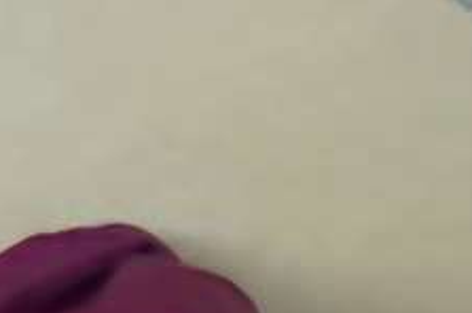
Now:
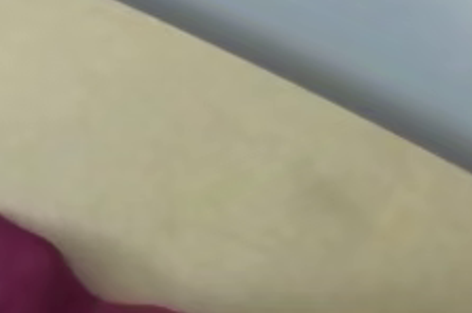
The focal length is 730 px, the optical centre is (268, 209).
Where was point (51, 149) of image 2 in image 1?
out of view
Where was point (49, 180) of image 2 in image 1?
out of view
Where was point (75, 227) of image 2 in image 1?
out of view
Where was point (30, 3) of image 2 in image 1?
out of view
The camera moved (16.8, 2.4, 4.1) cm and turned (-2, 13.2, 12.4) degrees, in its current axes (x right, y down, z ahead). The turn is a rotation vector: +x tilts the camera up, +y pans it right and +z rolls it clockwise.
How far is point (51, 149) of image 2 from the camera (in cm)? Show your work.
In image 1: out of view, so can't triangulate
Depth by eye ~ 27.8 cm
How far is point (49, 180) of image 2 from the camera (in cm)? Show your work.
In image 1: out of view, so can't triangulate
Depth by eye ~ 27.4 cm
